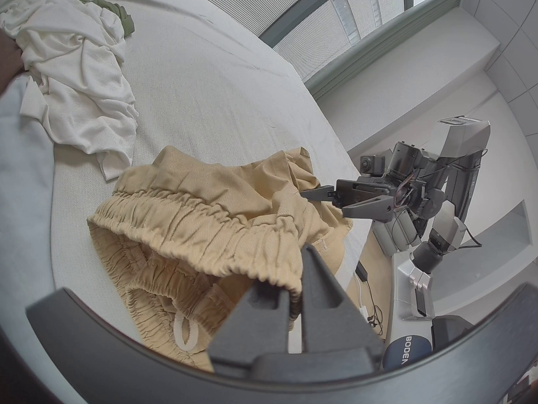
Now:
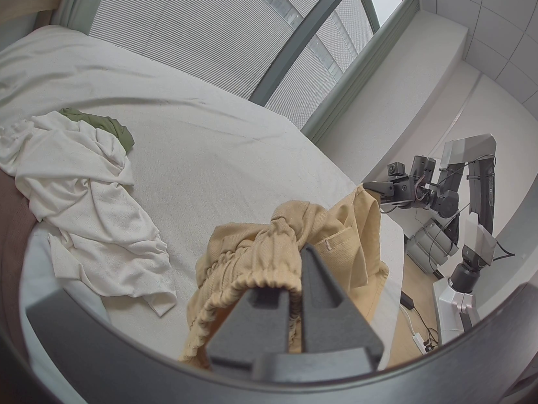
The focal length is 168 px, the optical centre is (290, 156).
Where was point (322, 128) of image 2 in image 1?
[325, 88]
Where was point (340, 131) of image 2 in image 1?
[342, 96]
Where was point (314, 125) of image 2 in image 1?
[317, 82]
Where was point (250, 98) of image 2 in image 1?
[259, 36]
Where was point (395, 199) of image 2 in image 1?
moved
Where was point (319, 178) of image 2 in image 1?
[309, 124]
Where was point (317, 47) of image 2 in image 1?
[341, 5]
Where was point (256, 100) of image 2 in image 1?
[265, 40]
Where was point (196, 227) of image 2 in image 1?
[173, 112]
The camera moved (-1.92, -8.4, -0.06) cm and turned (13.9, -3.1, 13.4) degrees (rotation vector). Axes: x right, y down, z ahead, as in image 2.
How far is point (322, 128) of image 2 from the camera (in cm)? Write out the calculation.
Same point in image 1: (325, 88)
Lens distortion: small
With the camera's turn undone = (325, 88) rotated by (-13.9, 3.1, -13.4) degrees = (321, 124)
Parallax in y = 124 - 128 = -4 px, too small to triangulate
Depth by eye: about 205.4 cm
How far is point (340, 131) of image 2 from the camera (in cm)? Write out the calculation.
Same point in image 1: (342, 96)
Lens distortion: small
With the camera's turn undone = (342, 96) rotated by (-13.9, 3.1, -13.4) degrees = (338, 127)
Parallax in y = 127 - 131 = -4 px, too small to triangulate
Depth by eye: about 213.4 cm
